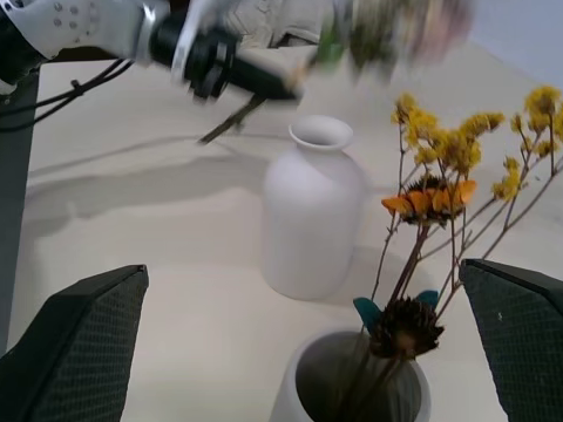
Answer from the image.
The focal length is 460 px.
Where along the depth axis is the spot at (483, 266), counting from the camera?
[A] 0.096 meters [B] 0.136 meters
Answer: A
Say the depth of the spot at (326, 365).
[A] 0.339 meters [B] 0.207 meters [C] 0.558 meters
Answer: B
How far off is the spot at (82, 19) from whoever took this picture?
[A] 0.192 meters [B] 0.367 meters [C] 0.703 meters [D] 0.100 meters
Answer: B
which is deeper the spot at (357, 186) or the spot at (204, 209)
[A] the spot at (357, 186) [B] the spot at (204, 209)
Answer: B
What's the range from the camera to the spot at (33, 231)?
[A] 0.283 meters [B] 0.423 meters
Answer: B
